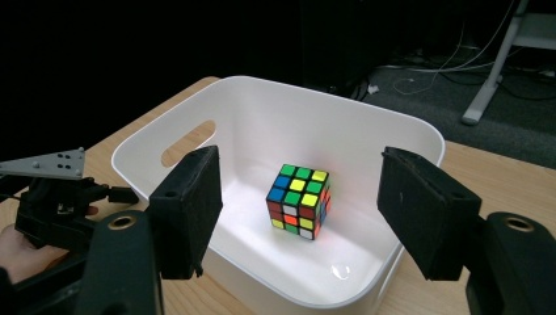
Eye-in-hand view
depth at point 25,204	11.8 inches.
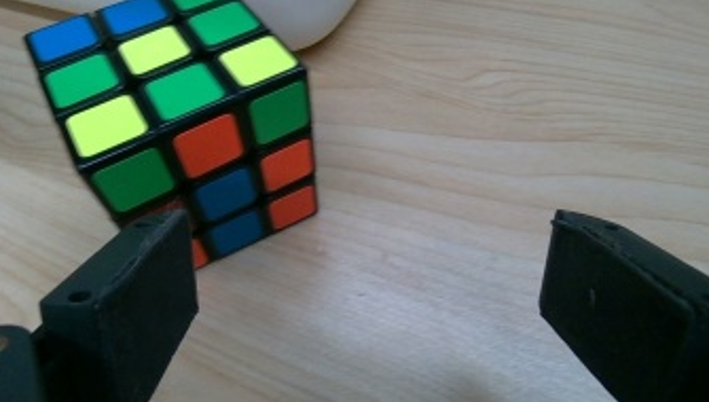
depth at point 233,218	5.2 inches.
